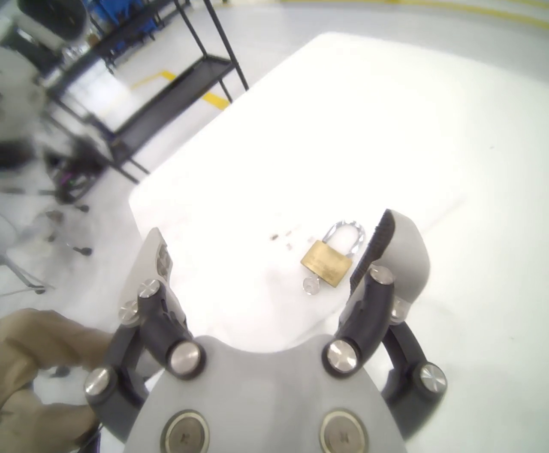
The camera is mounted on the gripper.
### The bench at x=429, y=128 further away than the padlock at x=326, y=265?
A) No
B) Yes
B

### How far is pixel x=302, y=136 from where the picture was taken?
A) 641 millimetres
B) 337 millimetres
B

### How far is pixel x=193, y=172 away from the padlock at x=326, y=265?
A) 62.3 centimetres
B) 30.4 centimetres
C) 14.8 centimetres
B

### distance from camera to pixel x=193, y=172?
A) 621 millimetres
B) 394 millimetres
B

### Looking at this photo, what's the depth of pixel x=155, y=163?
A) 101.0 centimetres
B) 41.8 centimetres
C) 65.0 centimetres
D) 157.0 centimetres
D

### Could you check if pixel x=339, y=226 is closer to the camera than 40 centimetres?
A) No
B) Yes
B

